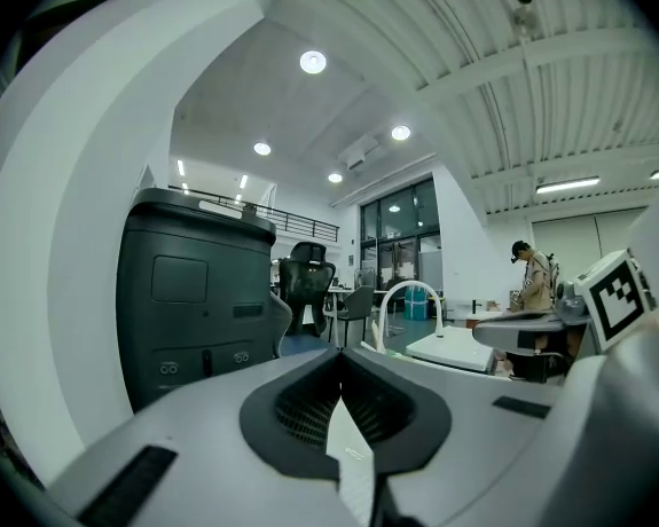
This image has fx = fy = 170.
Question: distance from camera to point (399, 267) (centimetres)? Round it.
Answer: Maybe 536 centimetres.

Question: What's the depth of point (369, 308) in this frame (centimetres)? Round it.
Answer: Roughly 213 centimetres from the viewpoint.

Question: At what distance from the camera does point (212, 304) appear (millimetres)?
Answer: Maybe 464 millimetres.

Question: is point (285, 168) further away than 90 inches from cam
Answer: yes

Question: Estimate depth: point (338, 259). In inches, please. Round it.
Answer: 285 inches from the camera.

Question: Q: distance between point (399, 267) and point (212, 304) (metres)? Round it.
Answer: It comes to 5.56 metres.

